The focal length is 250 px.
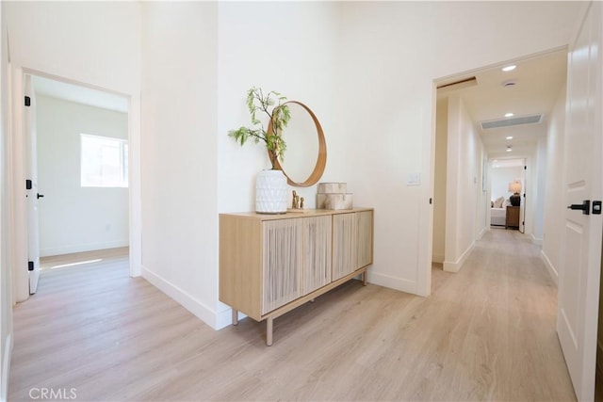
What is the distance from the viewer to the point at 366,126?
2691 mm

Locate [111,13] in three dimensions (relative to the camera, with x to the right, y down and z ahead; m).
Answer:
(-1.90, -1.88, 2.55)

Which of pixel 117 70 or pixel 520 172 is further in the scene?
pixel 520 172

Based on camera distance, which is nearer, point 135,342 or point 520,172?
point 135,342

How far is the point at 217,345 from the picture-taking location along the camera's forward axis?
1.56m

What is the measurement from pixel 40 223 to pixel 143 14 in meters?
3.25

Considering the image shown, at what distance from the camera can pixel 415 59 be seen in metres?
2.38

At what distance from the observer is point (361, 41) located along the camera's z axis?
272 cm

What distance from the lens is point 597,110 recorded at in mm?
1071

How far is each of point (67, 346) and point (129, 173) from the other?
67.0 inches

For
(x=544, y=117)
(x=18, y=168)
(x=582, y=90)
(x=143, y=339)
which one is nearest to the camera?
(x=582, y=90)

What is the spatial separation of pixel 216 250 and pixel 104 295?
4.44 feet

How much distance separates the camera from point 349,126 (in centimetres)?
282

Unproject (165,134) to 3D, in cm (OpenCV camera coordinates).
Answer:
(-123, -61, 230)

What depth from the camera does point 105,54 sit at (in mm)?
2531

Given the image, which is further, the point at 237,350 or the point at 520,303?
the point at 520,303

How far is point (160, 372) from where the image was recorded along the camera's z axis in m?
1.32

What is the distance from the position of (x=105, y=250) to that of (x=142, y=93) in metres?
2.78

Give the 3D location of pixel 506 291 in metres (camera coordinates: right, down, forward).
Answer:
(2.00, 0.88, 2.49)

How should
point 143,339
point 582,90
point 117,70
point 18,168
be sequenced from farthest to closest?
1. point 117,70
2. point 18,168
3. point 143,339
4. point 582,90

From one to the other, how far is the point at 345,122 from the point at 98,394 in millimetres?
2820

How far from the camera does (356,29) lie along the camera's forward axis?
2.75 meters

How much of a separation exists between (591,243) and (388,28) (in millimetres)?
2413
